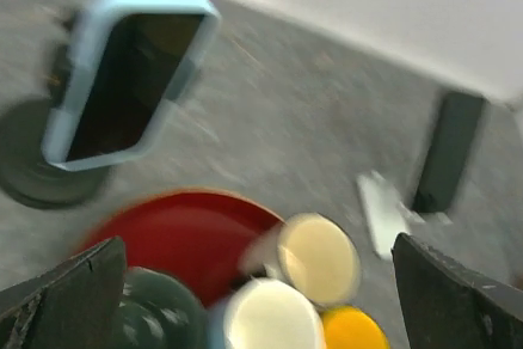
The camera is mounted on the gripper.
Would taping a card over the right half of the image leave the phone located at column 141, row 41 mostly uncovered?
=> yes
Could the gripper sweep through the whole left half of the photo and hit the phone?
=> yes
